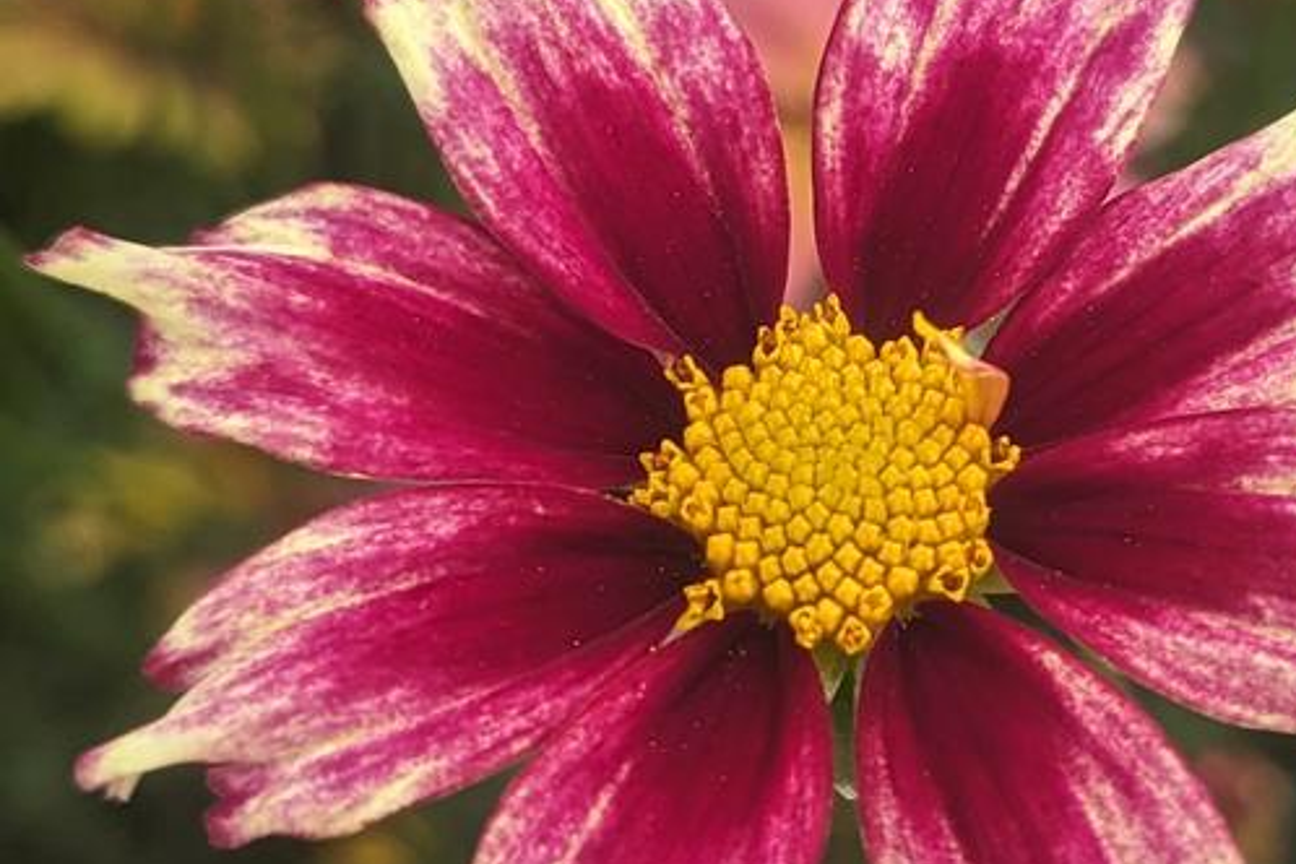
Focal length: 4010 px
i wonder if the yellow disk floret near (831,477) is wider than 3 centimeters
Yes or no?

no

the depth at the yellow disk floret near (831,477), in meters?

From the viewpoint of this photo, the yellow disk floret near (831,477) is 0.132 meters away.

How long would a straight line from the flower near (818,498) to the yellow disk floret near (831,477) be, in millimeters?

Taking depth into account, the flower near (818,498) and the yellow disk floret near (831,477) are 1 millimeter apart.

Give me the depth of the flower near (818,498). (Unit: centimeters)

Relative to the camera, the flower near (818,498) sits at a depth of 13.2 centimeters.

